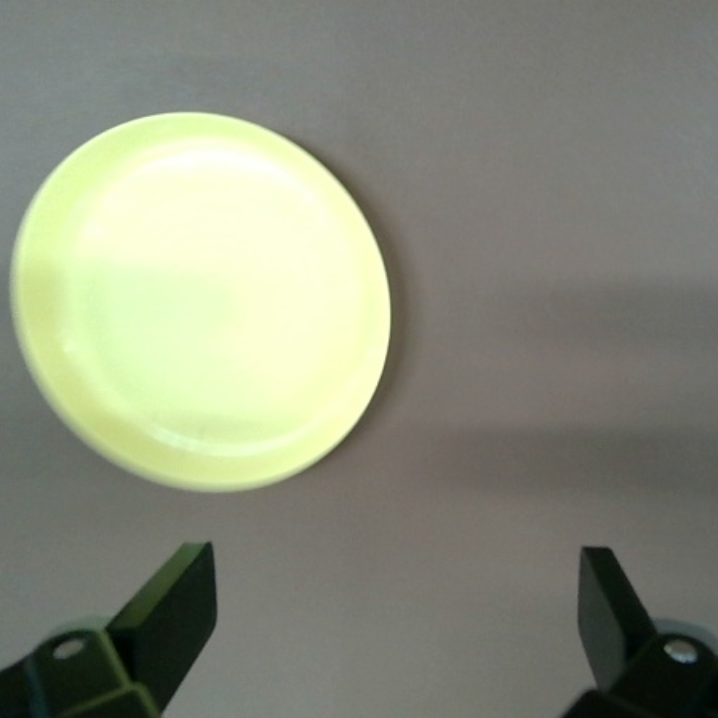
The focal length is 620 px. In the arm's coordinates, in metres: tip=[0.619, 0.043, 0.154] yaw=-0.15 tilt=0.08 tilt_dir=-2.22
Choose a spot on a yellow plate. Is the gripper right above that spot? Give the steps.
Yellow plate: at (202, 309)
Spot straight below the gripper: (432, 395)
Gap right in the picture ≈ -0.116 m
Gap up in the picture ≈ 0.046 m
Picture right, in the arm's axes = (cos(yaw), sin(yaw)) = (cos(-0.15), sin(-0.15)) = (0.989, -0.149)
Picture up, in the arm's axes = (-sin(yaw), cos(yaw)) = (0.149, 0.989)
Move = gap right * picture right + gap up * picture up = -0.116 * (0.989, -0.149) + 0.046 * (0.149, 0.989) = (-0.108, 0.063) m
New position = tip + move = (0.619, 0.043) + (-0.108, 0.063) = (0.511, 0.106) m
Distance to move = sqrt((-0.108)^2 + 0.063^2) = 0.125 m
Lined up (within 0.02 m)? 0.125 >= 0.02, so no
